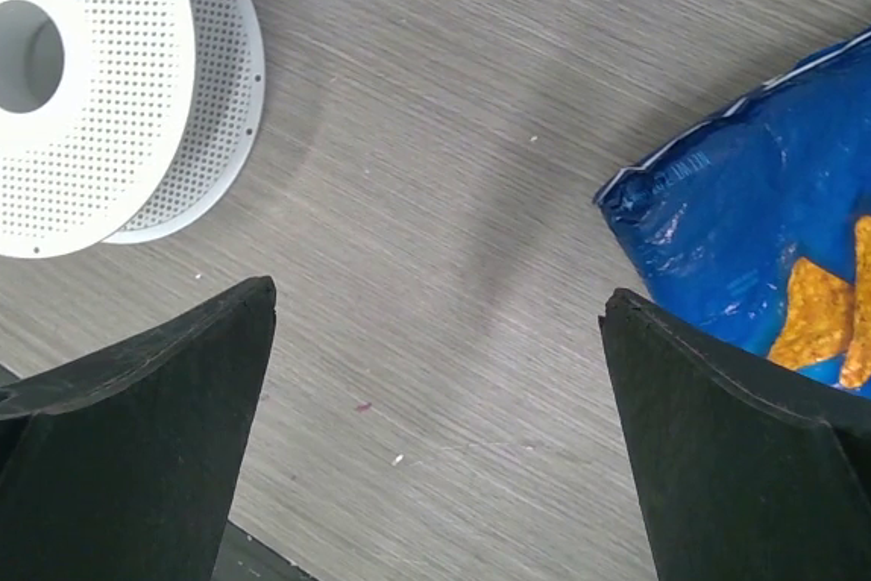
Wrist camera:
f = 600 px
Which direction, left or right, do you sweep the spool at [113, 88] to get it closer to the gripper, as the camera sees it? Answer: Right
Is the statement 'the spool at [113, 88] is to the left of the gripper, as the camera sees it' true or false? Answer: True
Would a gripper entering from the left border of the photo reach the blue chip bag at [767, 187] sooner than one entering from the right border? Answer: No
